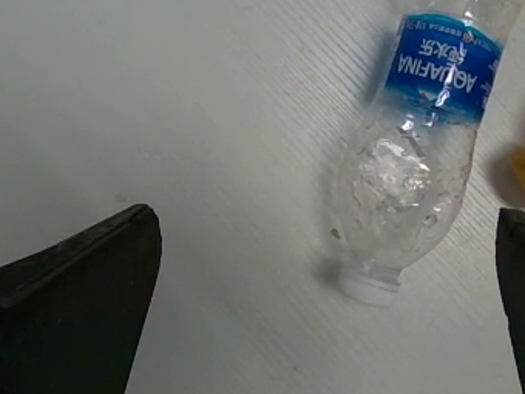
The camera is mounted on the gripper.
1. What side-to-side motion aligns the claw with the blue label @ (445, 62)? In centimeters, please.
Should be 5.2 cm right.
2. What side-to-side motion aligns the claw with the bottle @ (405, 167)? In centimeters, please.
Should be 3.4 cm right.
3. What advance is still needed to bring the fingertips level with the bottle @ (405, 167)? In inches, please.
4.2 in.
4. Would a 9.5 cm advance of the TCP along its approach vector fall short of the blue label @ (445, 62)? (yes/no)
yes
